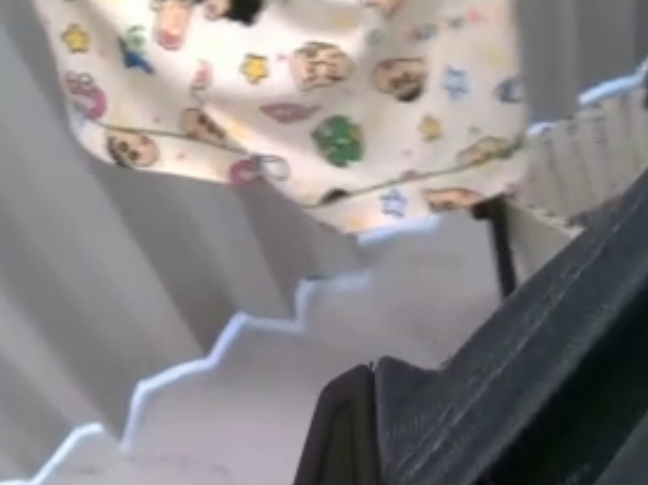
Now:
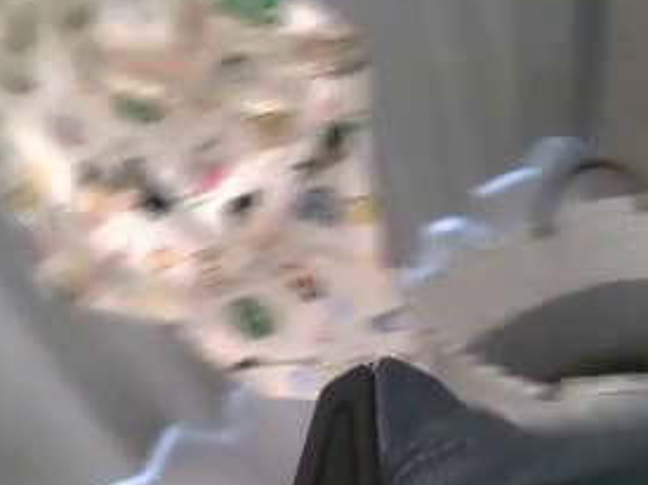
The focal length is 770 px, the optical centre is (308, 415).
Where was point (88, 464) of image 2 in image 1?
[157, 345]
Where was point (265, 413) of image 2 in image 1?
[333, 304]
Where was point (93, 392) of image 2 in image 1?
[166, 268]
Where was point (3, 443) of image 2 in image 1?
[75, 311]
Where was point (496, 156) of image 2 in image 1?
[602, 59]
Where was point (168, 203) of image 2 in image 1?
out of view
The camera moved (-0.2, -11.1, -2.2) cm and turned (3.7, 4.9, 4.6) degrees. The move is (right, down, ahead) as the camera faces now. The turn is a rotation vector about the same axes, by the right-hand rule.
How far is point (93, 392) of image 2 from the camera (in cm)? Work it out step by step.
In image 1: (166, 268)
Lens distortion: small
Without the rotation = (166, 268) rotated by (-3.7, -4.9, -4.6) degrees = (89, 331)
Disparity in y = 331 - 392 = -61 px
Pixels from centre = 331 - 415 = -84 px
Depth = (focal length * move down - pixels from centre * move ahead) / disparity = (770 * (-11.1) - (-84) * (-2.2)) / (-61) = (-8547 - 184.8) / (-61) = -8731.8 / (-61) = 143.1 cm
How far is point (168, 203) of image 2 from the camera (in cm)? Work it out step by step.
In image 1: out of view, so can't triangulate
Estimated depth ≈ 65.7 cm
